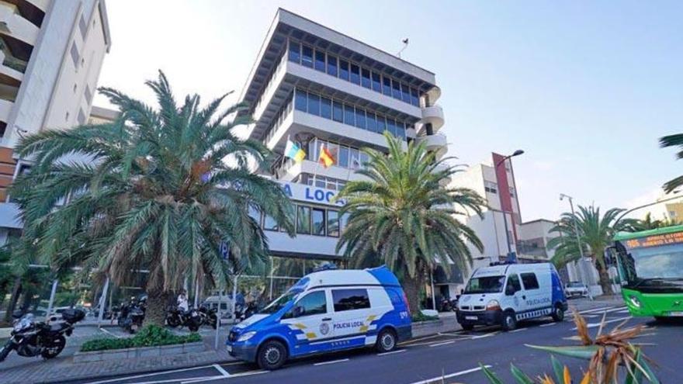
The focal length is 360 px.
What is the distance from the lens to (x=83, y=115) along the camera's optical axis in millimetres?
36438

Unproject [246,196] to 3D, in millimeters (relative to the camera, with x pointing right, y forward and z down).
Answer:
(-3234, 12344, 158)

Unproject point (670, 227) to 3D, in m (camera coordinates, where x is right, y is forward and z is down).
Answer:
(10.54, 11.61, 1.14)

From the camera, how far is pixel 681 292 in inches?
414

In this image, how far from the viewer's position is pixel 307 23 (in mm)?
31609

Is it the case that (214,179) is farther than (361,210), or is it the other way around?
(361,210)

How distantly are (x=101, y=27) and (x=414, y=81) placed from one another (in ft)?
109

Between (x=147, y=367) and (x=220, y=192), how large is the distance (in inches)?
206

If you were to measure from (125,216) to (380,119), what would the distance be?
1092 inches

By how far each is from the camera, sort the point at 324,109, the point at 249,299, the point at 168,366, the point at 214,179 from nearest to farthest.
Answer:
1. the point at 168,366
2. the point at 214,179
3. the point at 249,299
4. the point at 324,109

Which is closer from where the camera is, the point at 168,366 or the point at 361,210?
the point at 168,366

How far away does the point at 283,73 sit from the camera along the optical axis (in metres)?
29.7

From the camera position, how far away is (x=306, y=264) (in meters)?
21.8

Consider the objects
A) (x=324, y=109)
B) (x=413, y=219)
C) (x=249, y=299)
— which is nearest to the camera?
(x=413, y=219)

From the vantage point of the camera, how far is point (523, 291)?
48.1 feet

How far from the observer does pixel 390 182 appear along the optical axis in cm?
1703

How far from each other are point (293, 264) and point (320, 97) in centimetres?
1628

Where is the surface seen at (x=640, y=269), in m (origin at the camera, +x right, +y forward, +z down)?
(9.61, 11.66, 2.49)

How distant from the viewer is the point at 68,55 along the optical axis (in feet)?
95.1

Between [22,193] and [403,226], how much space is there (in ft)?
43.9

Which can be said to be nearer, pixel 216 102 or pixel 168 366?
pixel 168 366

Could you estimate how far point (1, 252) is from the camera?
13695 millimetres

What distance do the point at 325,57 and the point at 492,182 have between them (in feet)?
83.2
